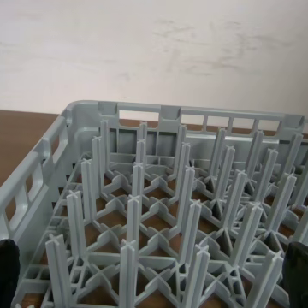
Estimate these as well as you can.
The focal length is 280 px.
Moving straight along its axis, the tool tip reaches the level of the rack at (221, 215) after 20.9 centimetres.
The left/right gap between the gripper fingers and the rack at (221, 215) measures 8.7 centimetres to the right.
